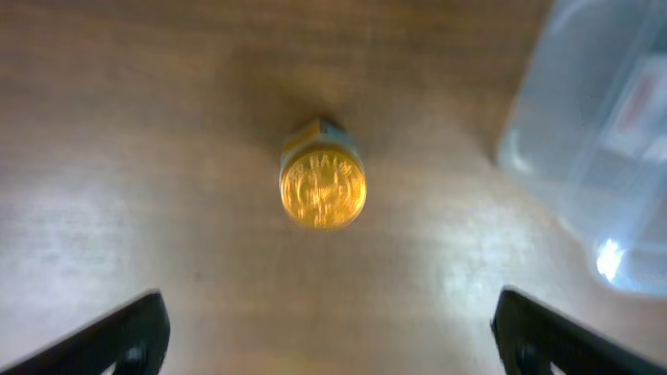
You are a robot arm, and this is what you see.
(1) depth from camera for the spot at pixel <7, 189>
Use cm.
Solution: 20.0 centimetres
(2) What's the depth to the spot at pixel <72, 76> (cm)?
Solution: 17.8 centimetres
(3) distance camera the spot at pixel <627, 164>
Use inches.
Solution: 8.8 inches
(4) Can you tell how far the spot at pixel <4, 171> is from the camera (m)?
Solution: 0.196 metres
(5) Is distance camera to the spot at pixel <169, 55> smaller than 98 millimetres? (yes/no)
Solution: no
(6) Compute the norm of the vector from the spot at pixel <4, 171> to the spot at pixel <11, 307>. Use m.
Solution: 0.106 metres
